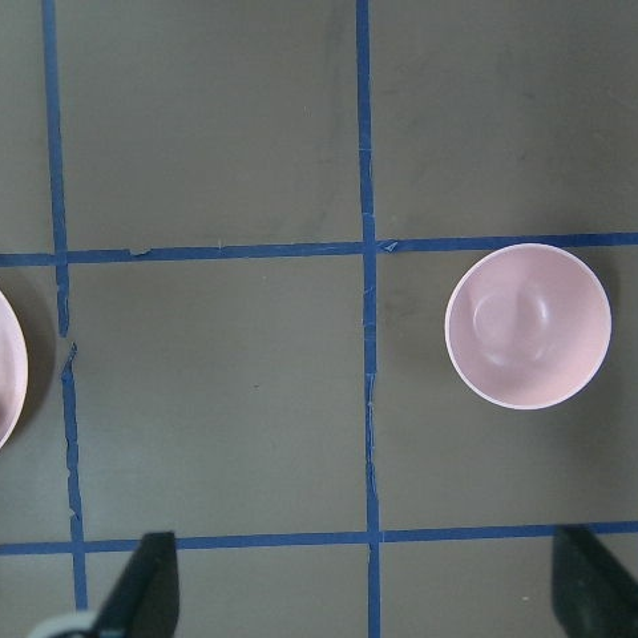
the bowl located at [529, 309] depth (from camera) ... 49 centimetres.
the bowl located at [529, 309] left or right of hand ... Right.
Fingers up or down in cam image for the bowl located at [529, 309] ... Up.
